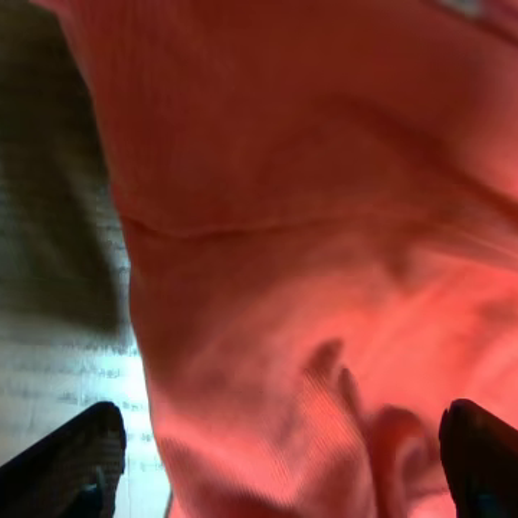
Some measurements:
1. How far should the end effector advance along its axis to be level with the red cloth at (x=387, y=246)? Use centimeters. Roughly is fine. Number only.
4
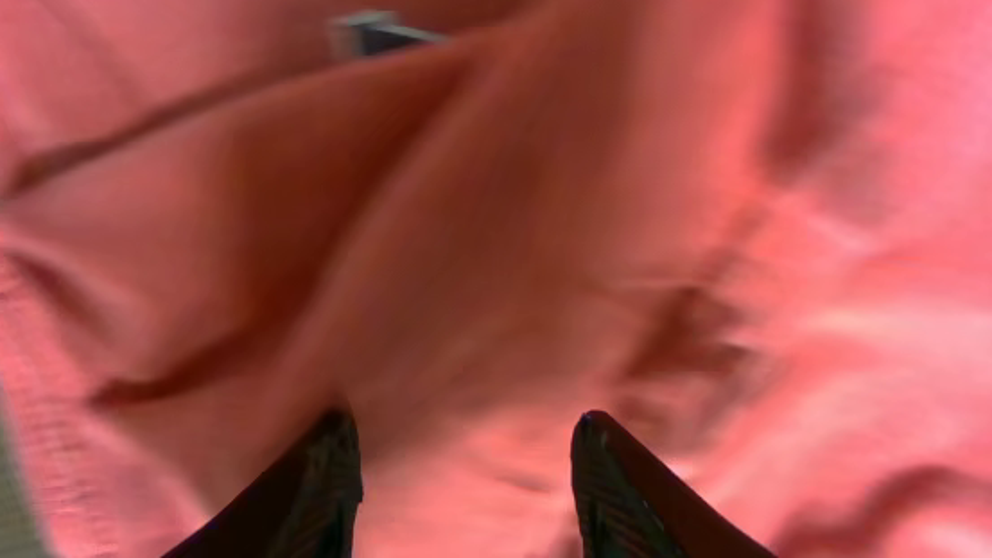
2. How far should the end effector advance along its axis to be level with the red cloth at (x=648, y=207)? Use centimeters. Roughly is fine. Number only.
4
